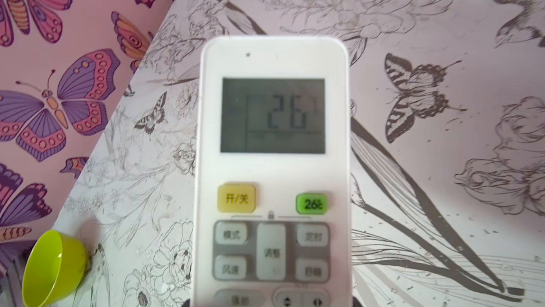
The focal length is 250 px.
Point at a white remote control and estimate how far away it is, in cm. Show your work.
Location: (271, 170)
Edge pixels: (194, 216), (350, 216)
Apparent size = 350 − 194 = 156 px
Physical size ≈ 5.4 cm
Depth = focal length × physical size / apparent size = 250 × 5.4 / 156 = 8.7 cm
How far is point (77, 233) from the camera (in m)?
0.465
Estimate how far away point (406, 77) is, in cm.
25.7
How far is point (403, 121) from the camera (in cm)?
24.6
